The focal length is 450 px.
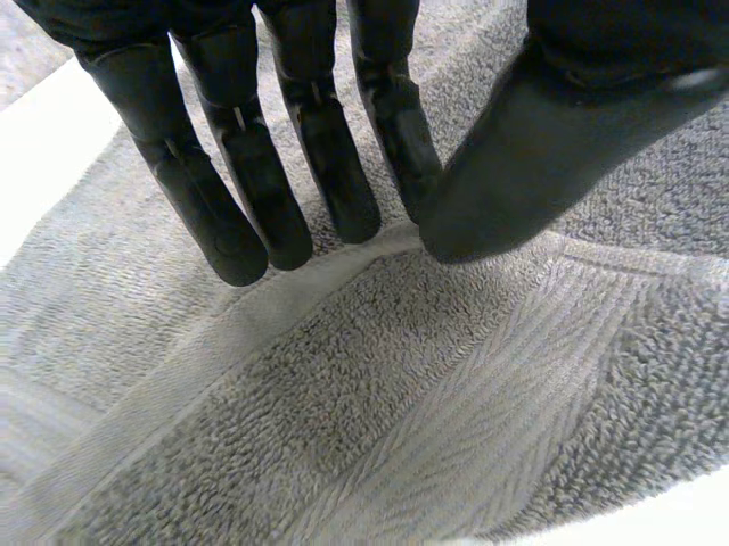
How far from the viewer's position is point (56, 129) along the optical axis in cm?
45.8

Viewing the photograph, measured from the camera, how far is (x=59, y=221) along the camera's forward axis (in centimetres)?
27.7

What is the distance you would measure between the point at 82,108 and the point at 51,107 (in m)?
0.06

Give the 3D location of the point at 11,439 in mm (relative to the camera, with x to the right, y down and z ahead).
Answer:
(-147, 68, 185)

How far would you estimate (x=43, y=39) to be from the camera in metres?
0.54

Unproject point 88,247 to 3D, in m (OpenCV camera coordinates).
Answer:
(-0.156, -0.017, 0.250)

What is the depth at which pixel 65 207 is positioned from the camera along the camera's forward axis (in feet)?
0.94

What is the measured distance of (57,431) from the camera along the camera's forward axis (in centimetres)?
17.9

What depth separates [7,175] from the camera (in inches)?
17.07

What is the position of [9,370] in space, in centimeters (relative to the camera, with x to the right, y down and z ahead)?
(-16.9, 4.4, 21.0)

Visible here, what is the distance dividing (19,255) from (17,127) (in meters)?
0.32

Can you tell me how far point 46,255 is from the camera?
26.0 centimetres

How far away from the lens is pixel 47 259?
25.6cm

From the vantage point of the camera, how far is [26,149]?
45.2cm
